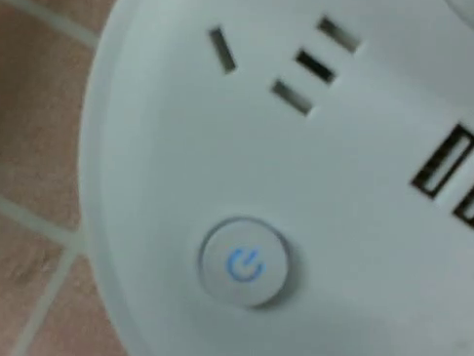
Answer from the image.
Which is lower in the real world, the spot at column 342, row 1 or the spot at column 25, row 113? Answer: The spot at column 25, row 113
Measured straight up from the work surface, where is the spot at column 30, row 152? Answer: ~0.0 inches
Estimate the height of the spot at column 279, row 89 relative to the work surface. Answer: ~1.1 inches
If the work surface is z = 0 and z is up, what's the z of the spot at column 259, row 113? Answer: ~1.1 inches
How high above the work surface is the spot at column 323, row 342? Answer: ~1.1 inches
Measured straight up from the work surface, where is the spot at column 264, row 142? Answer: ~1.1 inches
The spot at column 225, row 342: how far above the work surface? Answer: ~1.1 inches
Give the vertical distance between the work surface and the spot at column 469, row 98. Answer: ~1.2 inches
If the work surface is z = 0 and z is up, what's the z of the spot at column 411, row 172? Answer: ~1.2 inches
